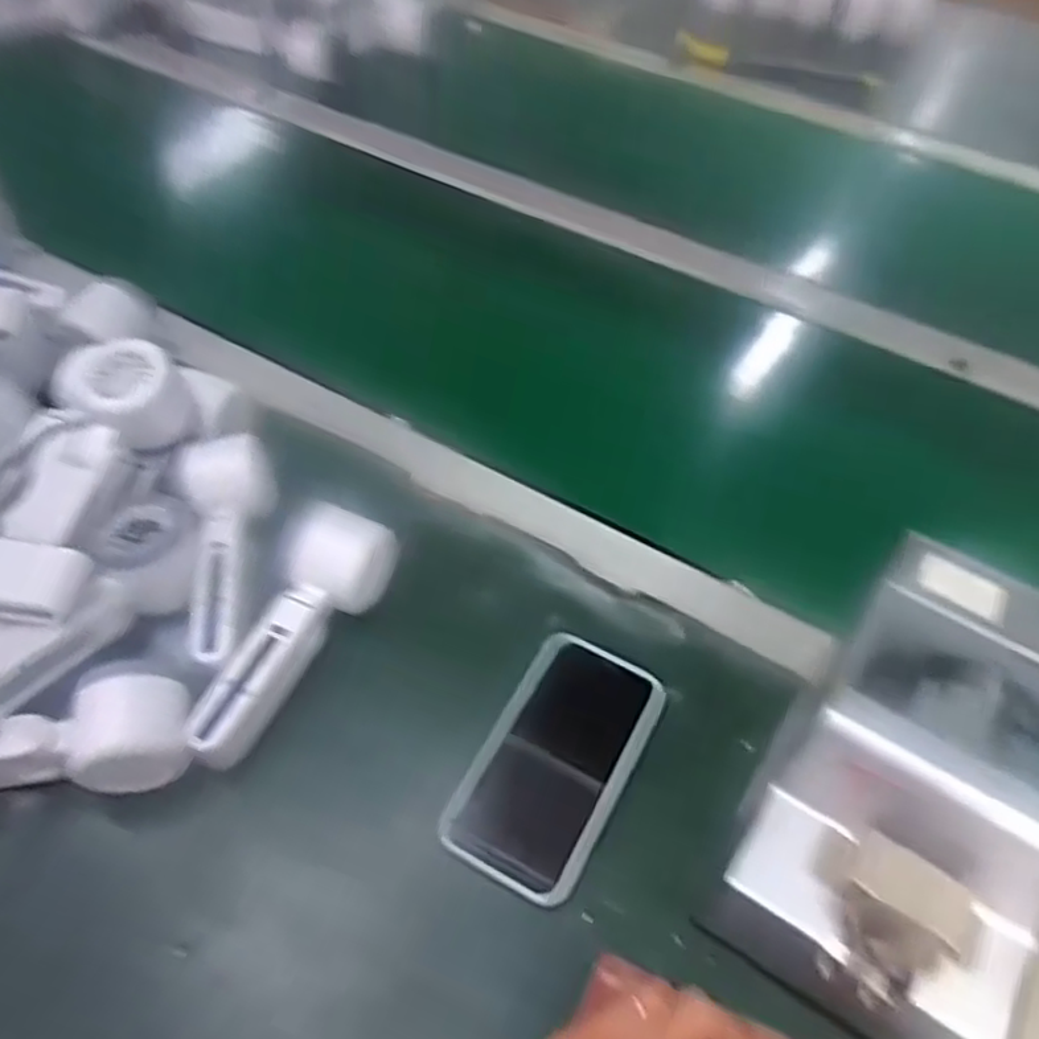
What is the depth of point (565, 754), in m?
0.47
